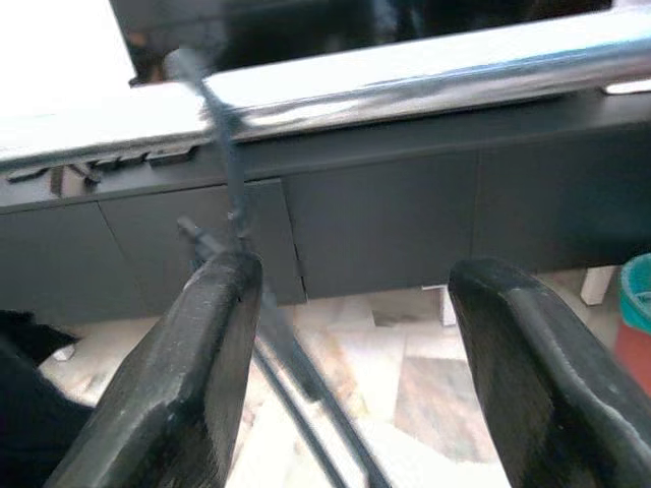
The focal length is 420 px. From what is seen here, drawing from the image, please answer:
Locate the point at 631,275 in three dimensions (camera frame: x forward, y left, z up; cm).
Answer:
(88.4, -64.1, -6.8)

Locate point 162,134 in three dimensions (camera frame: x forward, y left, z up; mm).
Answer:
(187, 76, 49)

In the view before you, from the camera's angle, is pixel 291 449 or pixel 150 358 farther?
pixel 291 449

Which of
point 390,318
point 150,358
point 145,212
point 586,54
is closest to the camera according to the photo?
point 150,358

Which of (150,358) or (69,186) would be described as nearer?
(150,358)

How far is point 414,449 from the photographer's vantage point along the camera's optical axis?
0.873 meters

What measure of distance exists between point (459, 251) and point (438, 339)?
0.306m

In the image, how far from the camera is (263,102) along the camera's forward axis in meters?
0.171

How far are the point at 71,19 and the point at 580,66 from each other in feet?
3.980

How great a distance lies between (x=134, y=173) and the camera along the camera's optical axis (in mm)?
893

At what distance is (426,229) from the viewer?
0.875 m

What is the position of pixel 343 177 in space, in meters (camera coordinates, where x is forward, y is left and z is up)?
(0.816, -0.025, 0.129)

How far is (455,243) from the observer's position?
89.3 centimetres

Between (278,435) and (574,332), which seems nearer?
(574,332)

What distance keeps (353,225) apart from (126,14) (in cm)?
67.2

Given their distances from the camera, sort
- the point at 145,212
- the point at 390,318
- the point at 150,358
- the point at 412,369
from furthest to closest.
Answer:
the point at 390,318 → the point at 412,369 → the point at 145,212 → the point at 150,358

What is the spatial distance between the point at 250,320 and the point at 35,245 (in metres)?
1.015

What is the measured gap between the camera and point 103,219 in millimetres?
857

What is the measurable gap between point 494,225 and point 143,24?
0.873 metres

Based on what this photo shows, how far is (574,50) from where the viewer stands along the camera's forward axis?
0.155 meters

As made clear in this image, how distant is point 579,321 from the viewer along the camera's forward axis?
0.219 feet

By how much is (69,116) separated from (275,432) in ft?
2.958

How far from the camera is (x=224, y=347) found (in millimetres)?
65
